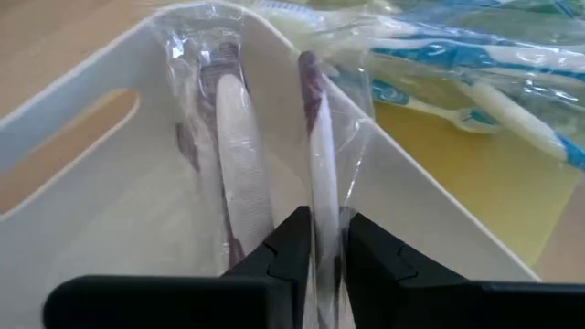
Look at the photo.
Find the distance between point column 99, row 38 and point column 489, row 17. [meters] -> 0.191 m
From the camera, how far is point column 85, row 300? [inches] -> 1.4 in
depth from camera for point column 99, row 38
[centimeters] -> 15.6 cm
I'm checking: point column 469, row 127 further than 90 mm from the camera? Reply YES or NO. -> YES
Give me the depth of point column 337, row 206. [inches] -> 3.7 in
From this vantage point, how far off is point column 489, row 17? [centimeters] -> 12.6 cm
